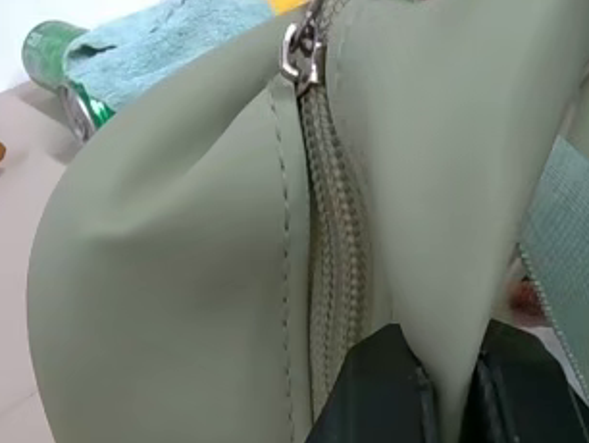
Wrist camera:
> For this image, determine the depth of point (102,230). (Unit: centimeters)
I'd estimate 10.7 cm.
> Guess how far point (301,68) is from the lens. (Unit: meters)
The depth is 0.110 m.
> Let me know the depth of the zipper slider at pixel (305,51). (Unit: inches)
The depth is 4.4 in.
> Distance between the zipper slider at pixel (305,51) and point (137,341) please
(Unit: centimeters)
About 4.8 cm apart.
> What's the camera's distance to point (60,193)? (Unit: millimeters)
Maybe 116 mm.
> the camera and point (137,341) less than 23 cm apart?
yes
